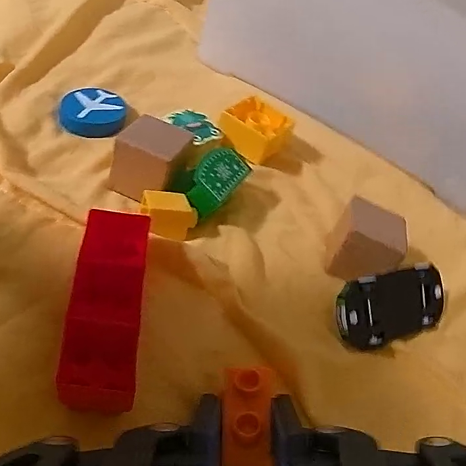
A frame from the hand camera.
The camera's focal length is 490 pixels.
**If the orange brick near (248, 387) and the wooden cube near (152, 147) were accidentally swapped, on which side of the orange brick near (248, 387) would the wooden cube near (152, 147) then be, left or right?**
right

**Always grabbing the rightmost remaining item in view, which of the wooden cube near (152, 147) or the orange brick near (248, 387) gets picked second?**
the wooden cube

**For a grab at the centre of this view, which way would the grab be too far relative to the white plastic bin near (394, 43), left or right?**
left

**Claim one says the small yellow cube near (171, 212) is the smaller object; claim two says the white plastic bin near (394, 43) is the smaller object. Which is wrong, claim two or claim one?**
claim two

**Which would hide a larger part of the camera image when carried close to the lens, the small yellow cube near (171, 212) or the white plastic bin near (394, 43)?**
the white plastic bin

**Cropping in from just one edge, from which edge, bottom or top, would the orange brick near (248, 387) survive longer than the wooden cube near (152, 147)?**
top

